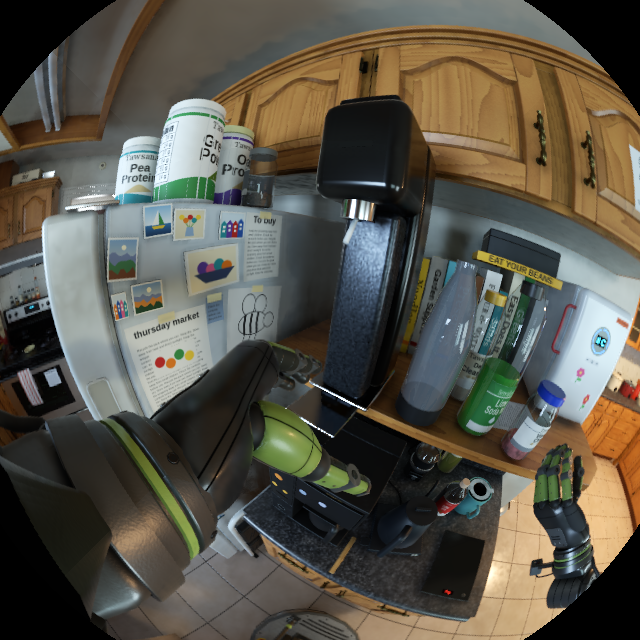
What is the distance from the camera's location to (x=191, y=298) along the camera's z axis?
336 mm

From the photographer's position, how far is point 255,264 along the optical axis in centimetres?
42.9

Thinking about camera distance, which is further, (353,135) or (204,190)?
(204,190)

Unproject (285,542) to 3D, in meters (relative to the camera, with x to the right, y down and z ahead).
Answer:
(-0.098, 0.634, 0.425)

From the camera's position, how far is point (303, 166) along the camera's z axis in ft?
1.543

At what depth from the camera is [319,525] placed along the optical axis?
17.96 inches

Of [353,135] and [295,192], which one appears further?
[295,192]

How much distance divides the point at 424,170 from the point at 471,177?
14.6 centimetres

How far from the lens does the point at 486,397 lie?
0.906 feet

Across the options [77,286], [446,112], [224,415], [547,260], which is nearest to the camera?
[224,415]

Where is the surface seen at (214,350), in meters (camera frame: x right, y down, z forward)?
(-0.205, 0.059, 0.409)

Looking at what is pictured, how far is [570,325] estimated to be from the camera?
27.1 centimetres

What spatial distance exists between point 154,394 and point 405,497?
81.3 centimetres

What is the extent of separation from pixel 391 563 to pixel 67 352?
87.6 cm

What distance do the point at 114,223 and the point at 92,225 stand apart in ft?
0.107

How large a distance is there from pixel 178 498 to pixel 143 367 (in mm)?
347

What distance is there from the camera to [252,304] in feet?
1.503

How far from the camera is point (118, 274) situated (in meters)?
0.218

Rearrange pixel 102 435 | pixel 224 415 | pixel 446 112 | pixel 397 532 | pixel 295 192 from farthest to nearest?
pixel 295 192, pixel 397 532, pixel 446 112, pixel 224 415, pixel 102 435

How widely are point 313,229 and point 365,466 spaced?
56.1 cm

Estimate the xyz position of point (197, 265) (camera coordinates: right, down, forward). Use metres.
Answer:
(-0.196, -0.087, 0.323)

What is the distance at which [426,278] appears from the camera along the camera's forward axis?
0.492 metres

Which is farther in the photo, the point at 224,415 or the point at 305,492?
the point at 305,492
